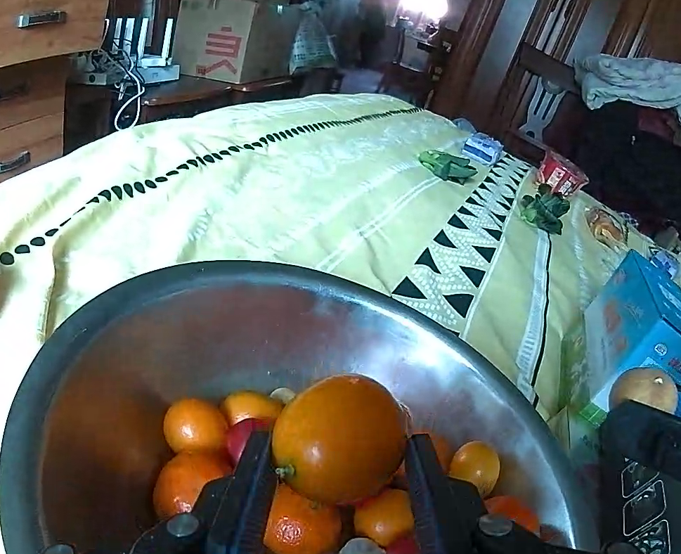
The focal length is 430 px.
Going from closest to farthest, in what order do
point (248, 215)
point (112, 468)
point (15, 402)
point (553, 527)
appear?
point (15, 402), point (112, 468), point (553, 527), point (248, 215)

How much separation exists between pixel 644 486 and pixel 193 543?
0.287 m

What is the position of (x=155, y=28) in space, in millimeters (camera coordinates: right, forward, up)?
(-617, 1196, 865)

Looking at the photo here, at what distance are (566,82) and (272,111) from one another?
1598 mm

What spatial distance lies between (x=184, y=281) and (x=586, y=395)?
0.344 metres

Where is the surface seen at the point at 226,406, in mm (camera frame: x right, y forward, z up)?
(-65, 231, -72)

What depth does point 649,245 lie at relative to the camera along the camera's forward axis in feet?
3.560

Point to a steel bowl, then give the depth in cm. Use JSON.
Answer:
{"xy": [234, 316], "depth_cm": 25.1}

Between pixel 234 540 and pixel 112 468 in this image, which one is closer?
pixel 234 540

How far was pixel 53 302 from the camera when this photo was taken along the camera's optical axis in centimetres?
26.7

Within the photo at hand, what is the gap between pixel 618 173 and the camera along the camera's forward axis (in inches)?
53.04

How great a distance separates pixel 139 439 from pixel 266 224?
0.299 metres

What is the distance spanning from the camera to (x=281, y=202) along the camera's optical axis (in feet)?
1.658

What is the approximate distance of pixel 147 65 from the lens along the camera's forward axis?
1.192 meters

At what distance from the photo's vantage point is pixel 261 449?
9.9 cm

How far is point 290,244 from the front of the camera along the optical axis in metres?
0.440

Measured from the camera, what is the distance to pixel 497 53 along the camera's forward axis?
1804mm
